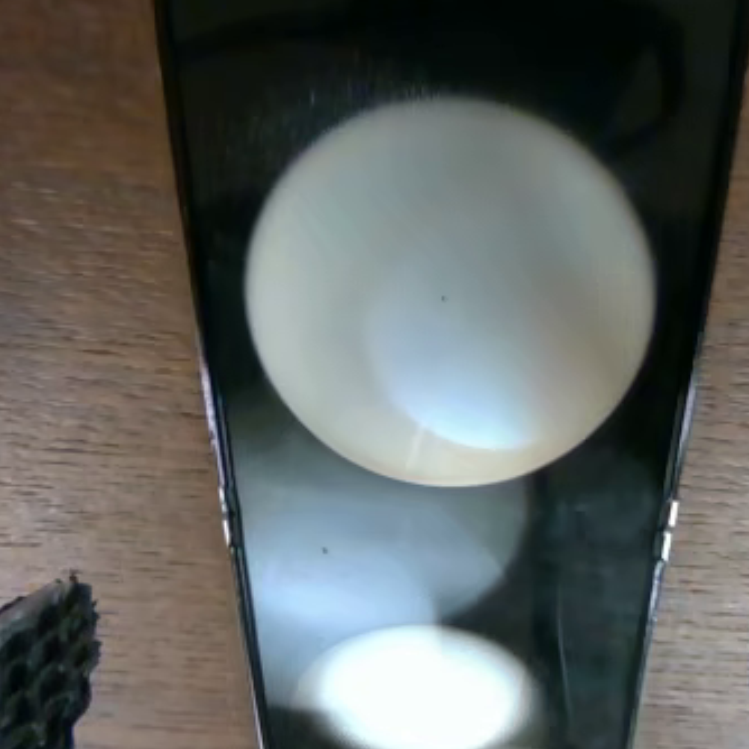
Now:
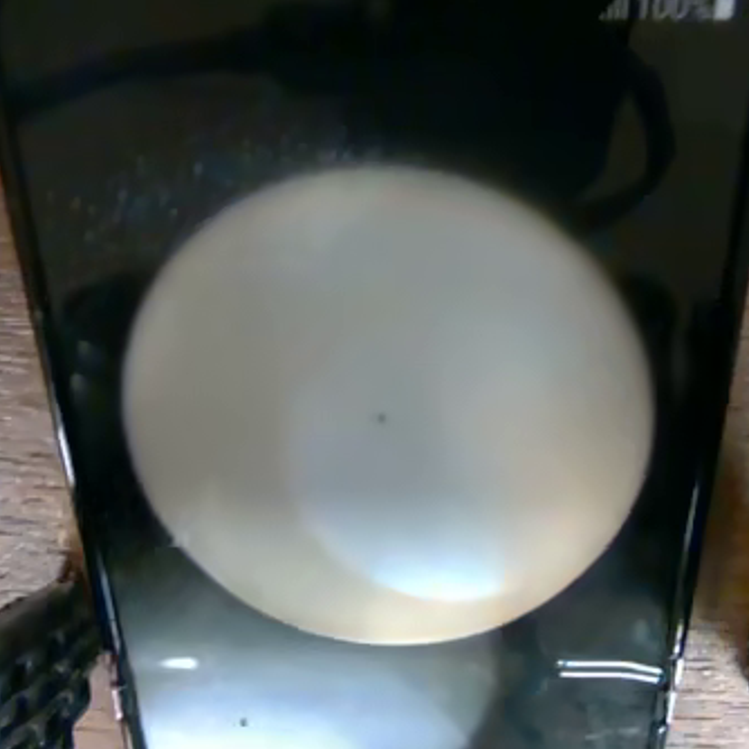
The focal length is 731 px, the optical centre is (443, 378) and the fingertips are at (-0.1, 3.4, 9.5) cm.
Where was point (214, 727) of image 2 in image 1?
[301, 554]
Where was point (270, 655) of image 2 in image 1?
[346, 493]
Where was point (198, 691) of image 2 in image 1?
[289, 523]
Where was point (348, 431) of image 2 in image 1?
[420, 306]
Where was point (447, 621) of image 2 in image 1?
[487, 466]
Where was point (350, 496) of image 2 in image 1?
[419, 359]
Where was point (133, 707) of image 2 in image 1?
[239, 535]
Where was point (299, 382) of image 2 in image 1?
[384, 267]
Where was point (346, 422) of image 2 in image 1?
[418, 299]
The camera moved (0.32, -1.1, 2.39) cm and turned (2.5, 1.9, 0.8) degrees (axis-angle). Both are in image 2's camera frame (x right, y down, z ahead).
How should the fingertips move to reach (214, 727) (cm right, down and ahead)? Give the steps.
In image 1: (301, 554)
Lens distortion: small
Without the rotation = (301, 554) rotated by (-2.5, -1.9, -0.8) degrees = (277, 592)
Parallax in y = 592 - 727 = -135 px
Pixels from centre = 592 - 378 = 214 px
Depth = (focal length × move down - pixels from centre × move ahead) / parallax = (731 × (-1.1) - 214 × 2.39) / (-135) = (-804.1 - 511.46) / (-135) = -1315.56 / (-135) = 9.7 cm
Right of the camera = (x - centre x) × depth / focal length = (214 - 443) × 9.7 / 731 = -3.0 cm
Down from the camera = (y - centre y) × depth / focal length = (727 - 378) × 9.7 / 731 = 4.6 cm
Offset = (right, down, depth) - fingertips = (-3.0, 4.6, 9.7) - (-0.1, 3.4, 9.5) = (-2.9, 1.2, 0.2) cm
Is that point where the fingertips would close? maybe
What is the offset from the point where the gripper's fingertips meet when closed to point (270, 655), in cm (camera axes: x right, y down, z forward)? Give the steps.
In image 1: (346, 493)
Lens distortion: small
Without the rotation = (346, 493) rotated by (-2.5, -1.9, -0.8) degrees = (322, 528)
Parallax in y = 528 - 655 = -127 px
Pixels from centre = 528 - 378 = 150 px
Depth = (focal length × move down - pixels from centre × move ahead) / parallax = (731 × (-1.1) - 150 × 2.39) / (-127) = (-804.1 - 358.5) / (-127) = -1162.6 / (-127) = 9.2 cm
Right of the camera = (x - centre x) × depth / focal length = (270 - 443) × 9.2 / 731 = -2.2 cm
Down from the camera = (y - centre y) × depth / focal length = (655 - 378) × 9.2 / 731 = 3.5 cm
Offset = (right, down, depth) - fingertips = (-2.2, 3.5, 9.2) - (-0.1, 3.4, 9.5) = (-2.1, 0.1, -0.3) cm
Is that point where the fingertips would close? maybe
